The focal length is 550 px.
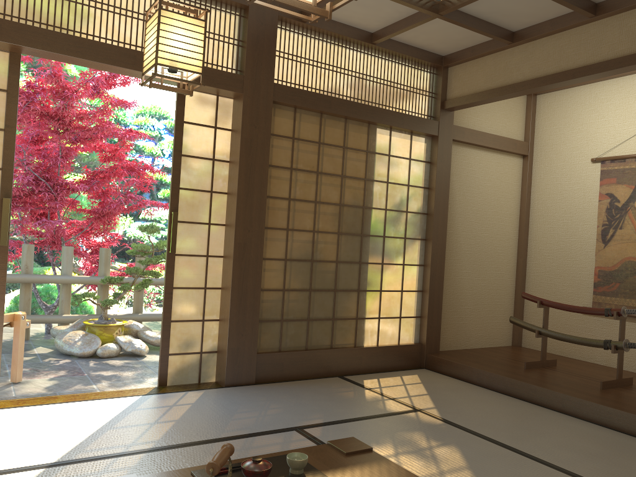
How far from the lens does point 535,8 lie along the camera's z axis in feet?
13.6

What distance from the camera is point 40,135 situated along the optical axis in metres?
6.56

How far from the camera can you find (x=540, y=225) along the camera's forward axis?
19.4 feet

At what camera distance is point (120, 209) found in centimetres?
665

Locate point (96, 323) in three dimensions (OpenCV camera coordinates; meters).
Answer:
(-2.28, 0.87, 5.68)

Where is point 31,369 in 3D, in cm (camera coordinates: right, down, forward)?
(-245, 112, 473)

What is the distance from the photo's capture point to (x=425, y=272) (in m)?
5.32

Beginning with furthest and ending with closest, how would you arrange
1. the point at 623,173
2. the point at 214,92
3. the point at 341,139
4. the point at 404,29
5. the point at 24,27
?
the point at 623,173, the point at 341,139, the point at 404,29, the point at 214,92, the point at 24,27

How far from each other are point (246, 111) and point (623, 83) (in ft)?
12.0

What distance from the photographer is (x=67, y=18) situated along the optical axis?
360 cm

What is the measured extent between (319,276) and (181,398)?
153 cm

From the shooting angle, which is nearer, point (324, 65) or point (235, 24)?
point (235, 24)

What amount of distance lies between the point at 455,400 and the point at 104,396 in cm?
253

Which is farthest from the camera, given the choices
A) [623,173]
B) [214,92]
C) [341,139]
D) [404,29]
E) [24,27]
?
[623,173]

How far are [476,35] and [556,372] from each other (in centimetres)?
300

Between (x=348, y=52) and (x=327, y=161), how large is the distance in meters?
0.98

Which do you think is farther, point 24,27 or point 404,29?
point 404,29

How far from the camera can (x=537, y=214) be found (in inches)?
235

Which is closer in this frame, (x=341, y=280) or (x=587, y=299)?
(x=341, y=280)

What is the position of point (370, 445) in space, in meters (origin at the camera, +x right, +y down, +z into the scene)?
(0.30, 1.17, 3.13)

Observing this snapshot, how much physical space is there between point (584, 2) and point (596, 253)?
8.06 ft

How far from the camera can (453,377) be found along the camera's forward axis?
16.1ft

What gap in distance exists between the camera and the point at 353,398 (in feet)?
13.3
